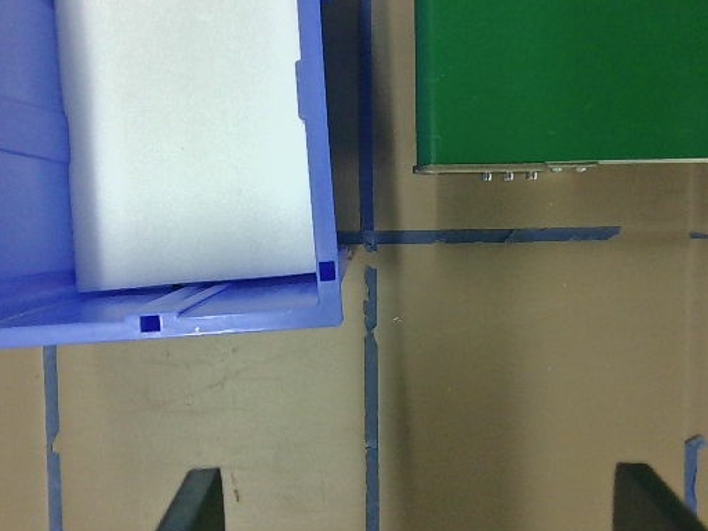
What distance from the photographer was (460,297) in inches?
18.54

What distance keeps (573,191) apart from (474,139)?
11.2cm

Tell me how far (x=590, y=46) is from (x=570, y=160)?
0.07 meters

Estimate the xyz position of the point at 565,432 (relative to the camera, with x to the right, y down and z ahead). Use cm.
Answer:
(15.7, 12.4, 47.6)

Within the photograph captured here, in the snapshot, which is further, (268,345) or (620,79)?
(268,345)

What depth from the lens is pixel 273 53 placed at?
1.406 ft

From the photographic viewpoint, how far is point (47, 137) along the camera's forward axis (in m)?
0.41

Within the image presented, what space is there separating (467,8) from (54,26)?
27.5 cm

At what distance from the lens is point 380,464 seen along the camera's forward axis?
1.584 feet

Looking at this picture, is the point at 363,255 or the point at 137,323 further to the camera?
the point at 363,255

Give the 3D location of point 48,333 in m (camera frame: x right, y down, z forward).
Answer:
(-0.163, 0.036, 0.345)

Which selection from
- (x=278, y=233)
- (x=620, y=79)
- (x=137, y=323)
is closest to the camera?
(x=137, y=323)

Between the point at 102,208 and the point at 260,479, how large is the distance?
0.23 m

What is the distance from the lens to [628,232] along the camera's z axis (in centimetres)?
46.2

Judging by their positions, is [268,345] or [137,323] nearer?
[137,323]

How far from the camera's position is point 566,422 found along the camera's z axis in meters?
0.47

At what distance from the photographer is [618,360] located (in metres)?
0.47

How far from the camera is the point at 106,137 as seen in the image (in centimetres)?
43.5

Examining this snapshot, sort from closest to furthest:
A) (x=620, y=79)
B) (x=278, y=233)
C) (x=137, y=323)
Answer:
(x=137, y=323)
(x=620, y=79)
(x=278, y=233)

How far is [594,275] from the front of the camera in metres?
0.47

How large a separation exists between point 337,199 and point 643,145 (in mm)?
209

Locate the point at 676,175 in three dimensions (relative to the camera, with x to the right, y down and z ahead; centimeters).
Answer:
(23.4, -6.5, 45.8)

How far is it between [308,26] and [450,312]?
0.23m
